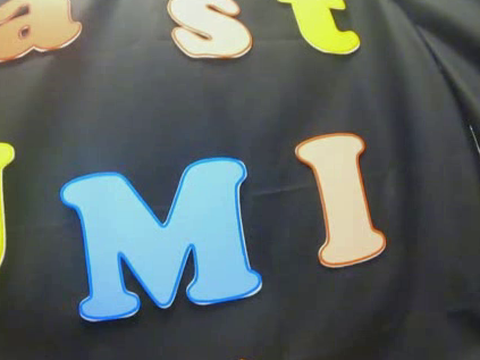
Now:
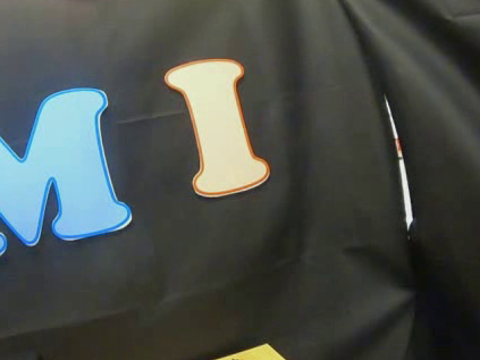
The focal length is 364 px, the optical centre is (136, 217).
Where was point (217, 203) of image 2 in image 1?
[338, 273]
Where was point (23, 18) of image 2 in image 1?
[160, 79]
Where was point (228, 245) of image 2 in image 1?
[346, 311]
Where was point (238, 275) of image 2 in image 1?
[351, 339]
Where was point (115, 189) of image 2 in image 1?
[249, 258]
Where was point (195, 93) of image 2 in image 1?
[323, 167]
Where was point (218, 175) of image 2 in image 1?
[341, 247]
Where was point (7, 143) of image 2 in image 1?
[149, 207]
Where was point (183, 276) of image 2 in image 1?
[304, 340]
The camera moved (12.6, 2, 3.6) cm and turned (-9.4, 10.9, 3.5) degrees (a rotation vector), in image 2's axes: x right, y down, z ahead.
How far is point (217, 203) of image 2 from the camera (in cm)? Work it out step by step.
Match in image 1: (338, 273)
Lens distortion: too large to triangulate
Estimated depth ~ 67.8 cm
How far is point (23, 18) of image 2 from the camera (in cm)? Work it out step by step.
Match in image 1: (160, 79)
Lens distortion: too large to triangulate
Estimated depth ~ 58.9 cm
